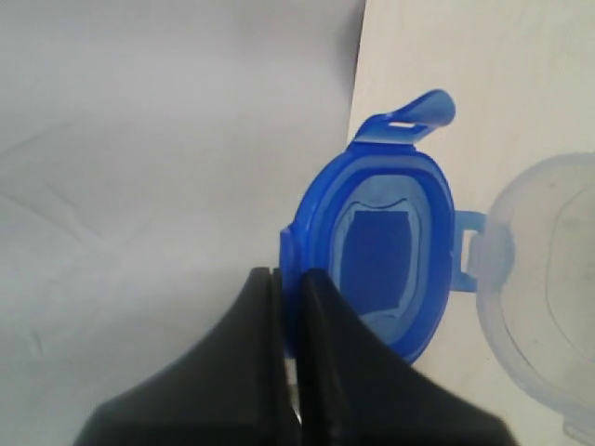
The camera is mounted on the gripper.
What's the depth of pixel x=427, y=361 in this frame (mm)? It's roughly 388 mm from the lens.
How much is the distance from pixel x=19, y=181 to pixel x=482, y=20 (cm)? Roughly 35.5 cm.
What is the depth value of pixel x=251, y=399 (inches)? 2.3 in or so.
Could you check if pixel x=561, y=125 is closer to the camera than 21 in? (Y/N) Y.
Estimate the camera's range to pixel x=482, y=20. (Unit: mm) Its depth is about 343 mm.
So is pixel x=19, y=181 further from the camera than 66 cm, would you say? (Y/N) N.
